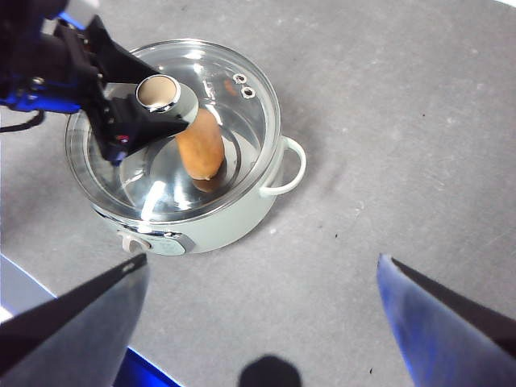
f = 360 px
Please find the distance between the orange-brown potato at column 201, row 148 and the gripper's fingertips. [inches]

Roughly 12.4 inches.

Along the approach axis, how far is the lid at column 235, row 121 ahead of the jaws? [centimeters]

Roughly 36.7 centimeters.

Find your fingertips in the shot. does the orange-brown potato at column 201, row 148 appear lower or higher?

Higher.

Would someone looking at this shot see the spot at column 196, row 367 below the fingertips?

Yes.

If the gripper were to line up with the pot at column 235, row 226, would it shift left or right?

Left.

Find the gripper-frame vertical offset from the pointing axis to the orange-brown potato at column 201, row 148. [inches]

1.4 inches down.

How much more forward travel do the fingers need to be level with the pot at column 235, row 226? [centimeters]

Roughly 26.3 centimeters.

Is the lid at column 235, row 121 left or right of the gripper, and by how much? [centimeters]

3.8 centimeters left.

